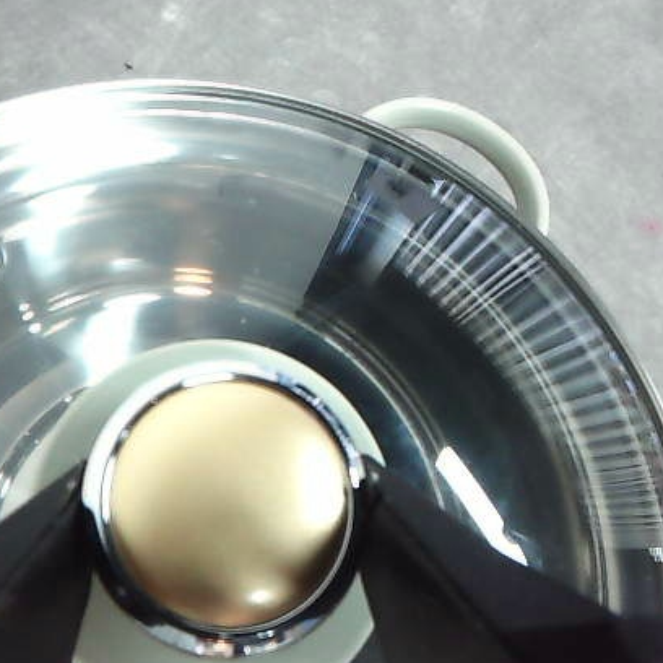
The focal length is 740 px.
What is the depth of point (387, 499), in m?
0.11
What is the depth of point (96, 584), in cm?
12.0
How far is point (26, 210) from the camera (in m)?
0.21
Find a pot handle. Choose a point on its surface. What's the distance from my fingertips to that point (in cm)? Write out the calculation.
Where the fingertips would meet: at (224, 483), depth: about 13.3 cm
Pot handle: at (446, 117), depth: about 23.9 cm
Ahead = object depth - fingertip depth = 23.9 - 13.3 = 10.6 cm
Right of the fingertips: about 7.1 cm
Down from the fingertips: about -9.7 cm
Straight-line distance = sqrt(ahead^2 + right^2 + down^2) = sqrt(10.6^2 + 7.1^2 + (-9.7)^2) = 16.0 cm
